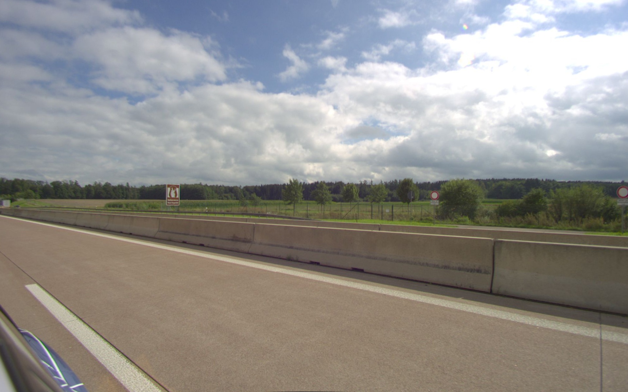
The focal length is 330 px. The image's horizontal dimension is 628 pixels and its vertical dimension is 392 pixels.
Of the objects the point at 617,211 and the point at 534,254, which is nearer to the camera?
the point at 534,254

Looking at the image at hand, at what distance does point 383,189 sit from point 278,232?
64.3m

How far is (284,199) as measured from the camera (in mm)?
73551

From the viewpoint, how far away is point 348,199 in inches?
2834

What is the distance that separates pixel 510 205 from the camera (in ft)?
194

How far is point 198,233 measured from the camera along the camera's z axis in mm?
11056

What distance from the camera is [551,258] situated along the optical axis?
15.2ft

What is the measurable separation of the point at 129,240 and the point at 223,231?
521cm

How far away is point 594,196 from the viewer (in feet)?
166

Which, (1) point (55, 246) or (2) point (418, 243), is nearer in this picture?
(2) point (418, 243)

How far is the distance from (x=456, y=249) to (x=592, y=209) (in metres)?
63.7

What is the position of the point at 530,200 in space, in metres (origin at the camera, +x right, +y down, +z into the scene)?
(38.97, 0.88, 57.53)

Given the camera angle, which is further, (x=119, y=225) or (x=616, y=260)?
(x=119, y=225)

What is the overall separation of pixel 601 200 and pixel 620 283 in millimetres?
61266

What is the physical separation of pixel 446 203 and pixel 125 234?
60151mm

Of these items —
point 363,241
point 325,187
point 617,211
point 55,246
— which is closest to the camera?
point 363,241

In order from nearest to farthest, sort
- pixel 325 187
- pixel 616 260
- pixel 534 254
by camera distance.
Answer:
pixel 616 260, pixel 534 254, pixel 325 187

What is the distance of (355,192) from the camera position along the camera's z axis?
71219 mm

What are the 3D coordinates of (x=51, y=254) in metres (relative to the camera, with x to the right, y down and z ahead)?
(-7.53, 1.69, 9.52)

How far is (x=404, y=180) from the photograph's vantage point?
68401mm

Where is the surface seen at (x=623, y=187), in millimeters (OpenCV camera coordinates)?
(19054, -402, 19769)

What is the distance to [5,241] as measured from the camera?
13.0 m

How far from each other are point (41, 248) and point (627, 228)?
36.4 meters
